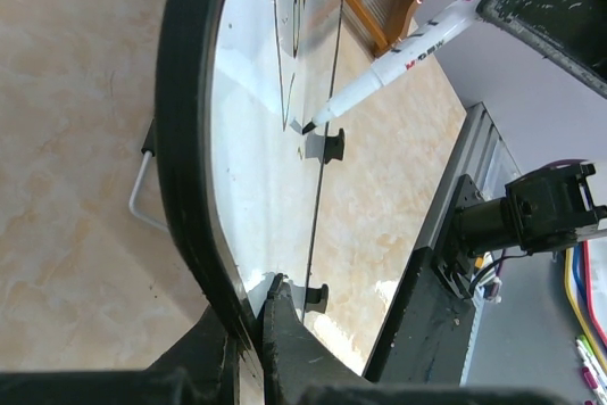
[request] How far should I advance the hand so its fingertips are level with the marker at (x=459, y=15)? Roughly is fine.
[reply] 8 cm or so.
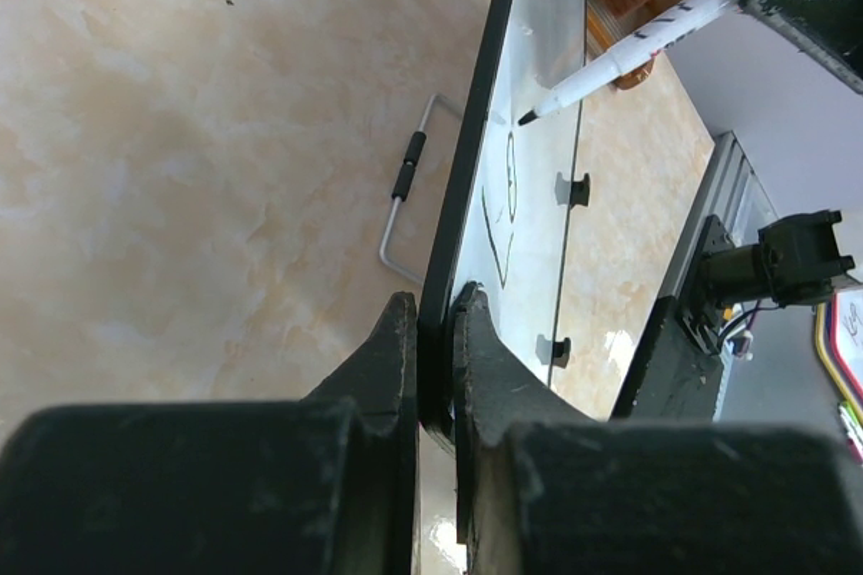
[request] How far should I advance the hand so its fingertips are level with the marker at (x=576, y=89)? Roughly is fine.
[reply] 7 cm or so.
